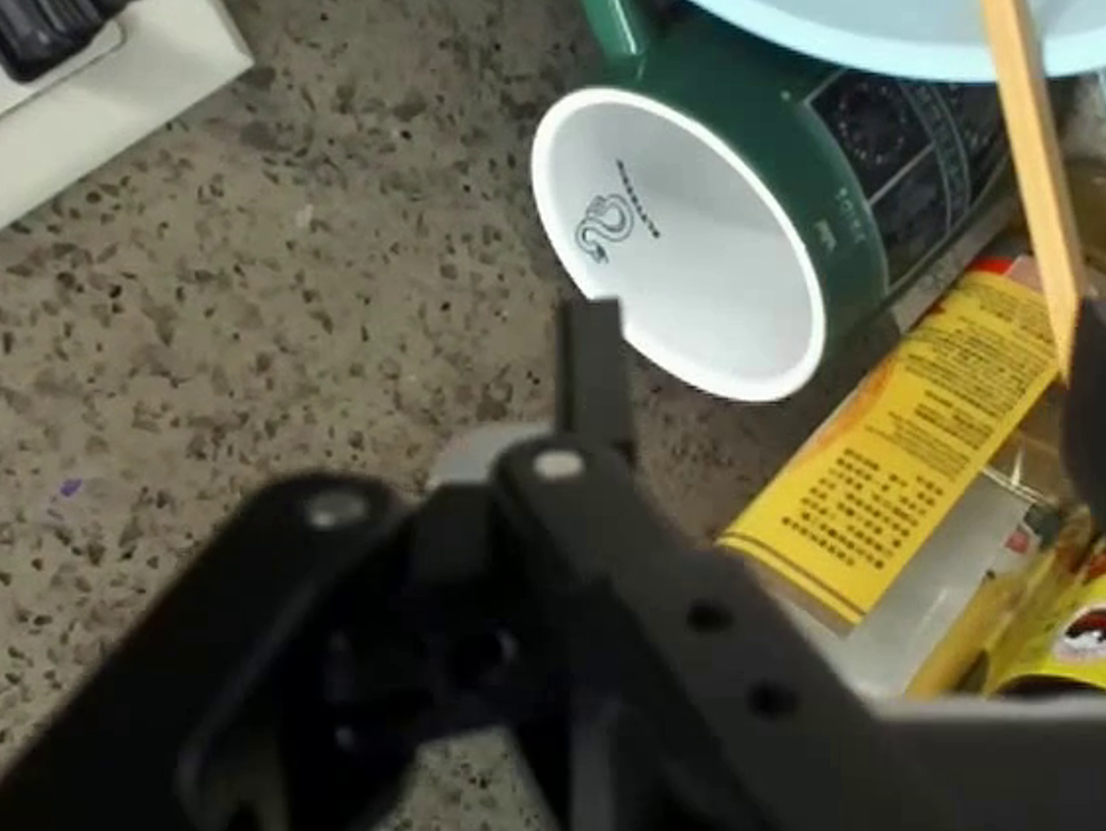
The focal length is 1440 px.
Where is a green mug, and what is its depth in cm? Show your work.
Location: (756, 176)
Edges: (541, 121), (924, 266)
Span in the image = sqrt((924 - 541)**2 + (266 - 121)**2) = 410 px
True span ~ 9.5 cm
Depth = focal length * true span / span in the image = 1440 * 9.5 / 410 = 33.4 cm
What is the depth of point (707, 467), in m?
0.428
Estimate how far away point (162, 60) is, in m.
0.299
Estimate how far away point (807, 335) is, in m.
0.333
